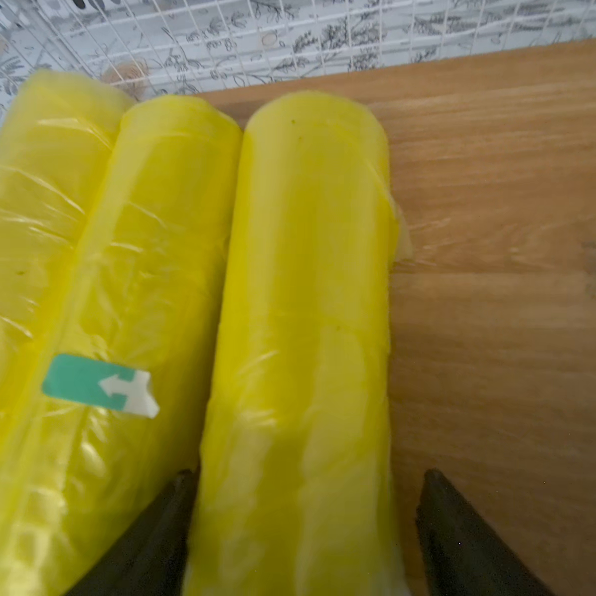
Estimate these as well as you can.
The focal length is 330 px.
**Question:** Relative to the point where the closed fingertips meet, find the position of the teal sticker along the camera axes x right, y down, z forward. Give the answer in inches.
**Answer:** [-2.1, -1.3, -0.7]

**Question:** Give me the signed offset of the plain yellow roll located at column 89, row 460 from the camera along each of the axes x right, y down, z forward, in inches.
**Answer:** [-1.9, 1.3, 3.0]

